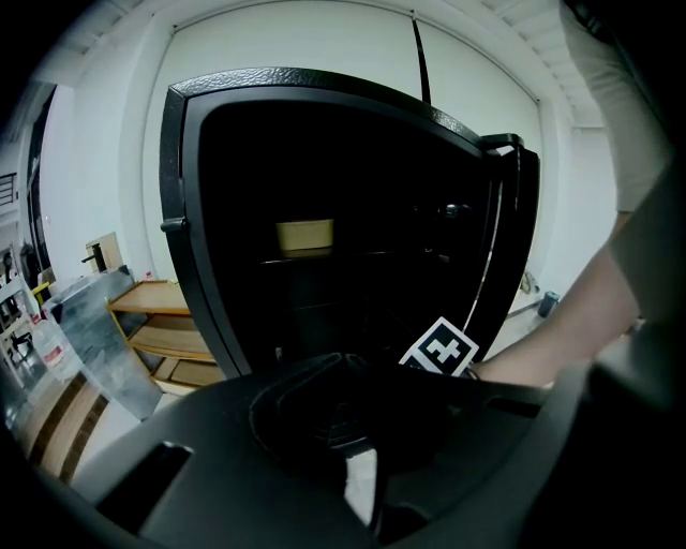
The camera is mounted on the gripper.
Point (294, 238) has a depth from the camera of 25.8 centimetres.
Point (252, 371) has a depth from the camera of 14.5 centimetres.
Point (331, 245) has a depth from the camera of 28.5 centimetres.
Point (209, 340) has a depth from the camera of 11.9 centimetres.
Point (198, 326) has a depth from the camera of 11.2 centimetres.
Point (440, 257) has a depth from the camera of 27.3 centimetres.
